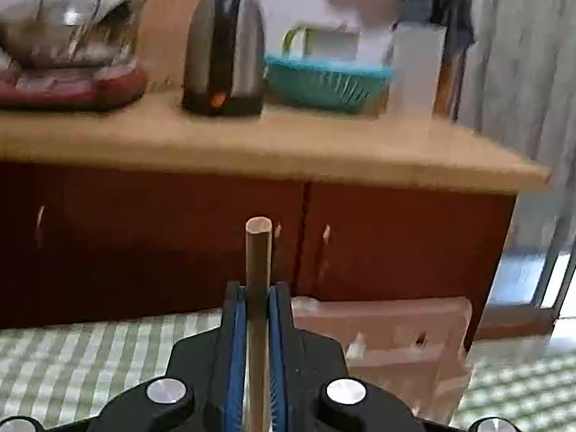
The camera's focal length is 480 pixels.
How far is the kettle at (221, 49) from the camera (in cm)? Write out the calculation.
Physical span ≈ 13.7 cm
Opposite edges: (187, 48), (265, 51)
Apparent span = √((265 − 187)² + (51 − 48)²) = 78 px
Distance = focal length × physical span / apparent span = 480 × 13.7 / 78 = 84.3 cm
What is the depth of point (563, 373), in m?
0.48
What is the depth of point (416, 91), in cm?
100.5
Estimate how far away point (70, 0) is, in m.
0.74
